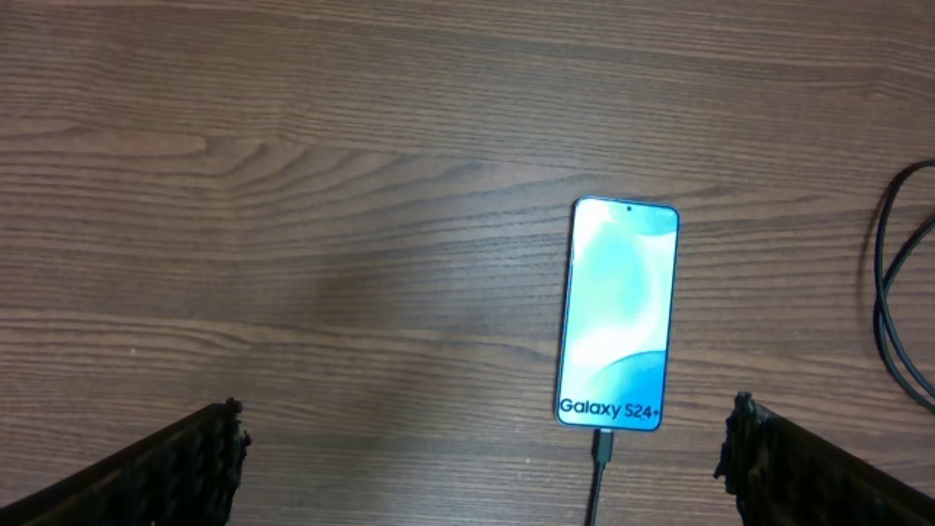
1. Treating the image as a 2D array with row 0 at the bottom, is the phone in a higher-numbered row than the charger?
yes
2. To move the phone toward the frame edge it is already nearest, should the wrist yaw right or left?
left
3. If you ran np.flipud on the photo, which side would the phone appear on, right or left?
right
